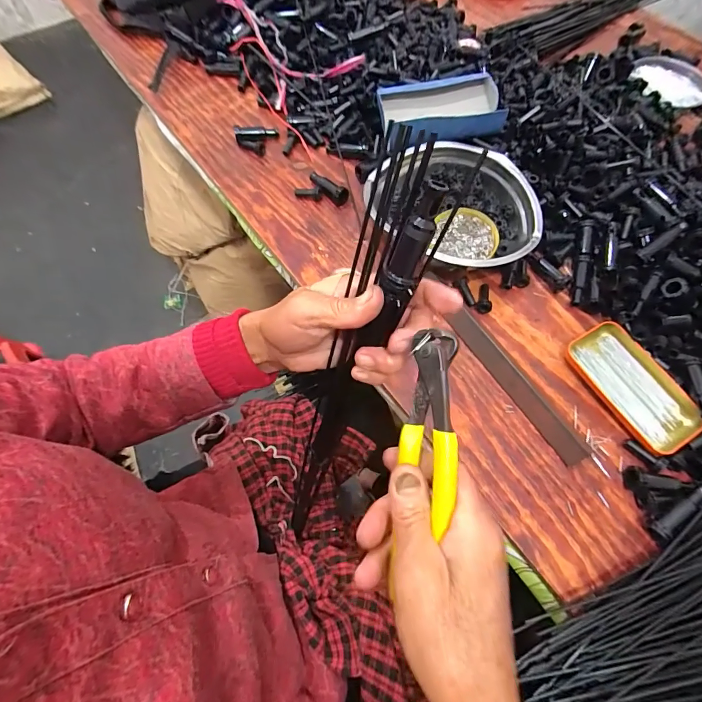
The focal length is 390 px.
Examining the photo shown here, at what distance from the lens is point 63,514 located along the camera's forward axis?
0.676 ft

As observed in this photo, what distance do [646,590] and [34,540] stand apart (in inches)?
17.84

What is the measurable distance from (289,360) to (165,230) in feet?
3.108

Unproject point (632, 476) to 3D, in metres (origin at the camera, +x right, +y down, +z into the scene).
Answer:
(0.282, 0.126, 0.382)

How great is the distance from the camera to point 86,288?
1618 millimetres

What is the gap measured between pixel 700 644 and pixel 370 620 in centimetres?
29.0

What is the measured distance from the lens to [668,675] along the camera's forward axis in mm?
315

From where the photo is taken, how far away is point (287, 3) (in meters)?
0.702

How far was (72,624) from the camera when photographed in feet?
0.571

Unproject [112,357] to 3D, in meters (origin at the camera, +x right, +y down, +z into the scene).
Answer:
(-0.202, 0.006, 0.338)

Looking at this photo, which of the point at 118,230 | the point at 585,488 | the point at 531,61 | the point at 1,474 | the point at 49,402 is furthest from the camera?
the point at 118,230

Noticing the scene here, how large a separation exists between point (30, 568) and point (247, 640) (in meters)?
0.151

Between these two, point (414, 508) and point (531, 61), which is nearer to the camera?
point (414, 508)

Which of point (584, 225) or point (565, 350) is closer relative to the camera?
point (565, 350)

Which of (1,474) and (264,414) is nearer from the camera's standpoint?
(1,474)

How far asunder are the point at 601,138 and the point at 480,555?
574 mm

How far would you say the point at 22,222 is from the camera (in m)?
1.629

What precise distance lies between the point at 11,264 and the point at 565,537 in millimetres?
2058

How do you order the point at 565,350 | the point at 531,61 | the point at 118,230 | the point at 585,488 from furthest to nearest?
the point at 118,230, the point at 531,61, the point at 565,350, the point at 585,488

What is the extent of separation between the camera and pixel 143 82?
691 millimetres

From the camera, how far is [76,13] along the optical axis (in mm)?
794

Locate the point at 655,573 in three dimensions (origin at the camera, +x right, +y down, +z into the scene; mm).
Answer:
(271, 198, 340)

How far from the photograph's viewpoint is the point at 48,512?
0.660 ft
